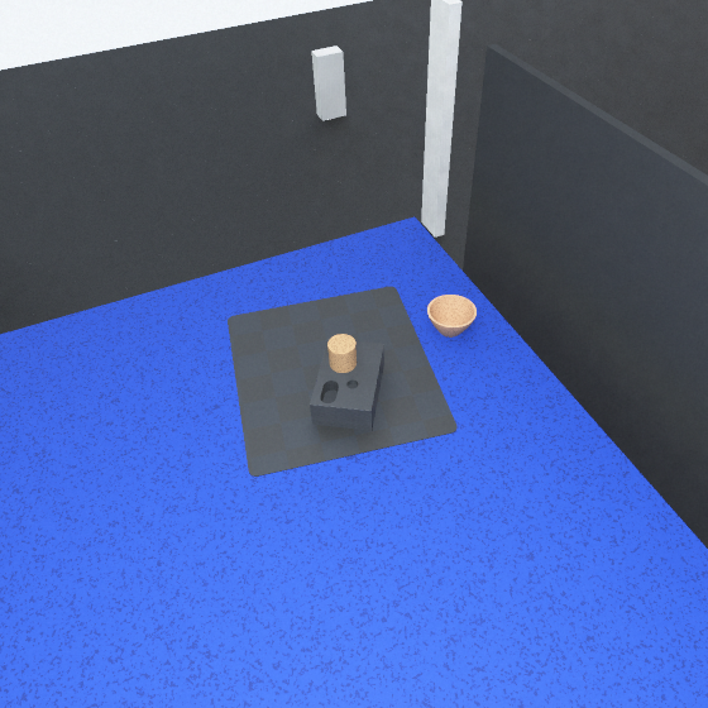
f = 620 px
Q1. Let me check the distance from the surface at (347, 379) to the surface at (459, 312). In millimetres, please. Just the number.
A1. 292

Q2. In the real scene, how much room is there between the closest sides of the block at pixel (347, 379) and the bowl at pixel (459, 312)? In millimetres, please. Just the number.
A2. 111

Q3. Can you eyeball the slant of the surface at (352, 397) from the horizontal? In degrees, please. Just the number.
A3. 0

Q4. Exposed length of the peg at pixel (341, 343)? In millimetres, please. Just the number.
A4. 47

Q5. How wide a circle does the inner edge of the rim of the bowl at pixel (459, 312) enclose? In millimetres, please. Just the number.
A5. 83

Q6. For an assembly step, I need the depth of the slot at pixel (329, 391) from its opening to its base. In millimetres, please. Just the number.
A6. 24

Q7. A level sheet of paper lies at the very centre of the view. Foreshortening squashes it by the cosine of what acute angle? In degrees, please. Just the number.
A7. 44

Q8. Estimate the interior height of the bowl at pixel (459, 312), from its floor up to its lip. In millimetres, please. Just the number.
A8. 44

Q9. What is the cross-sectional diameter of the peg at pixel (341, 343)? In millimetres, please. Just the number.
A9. 48

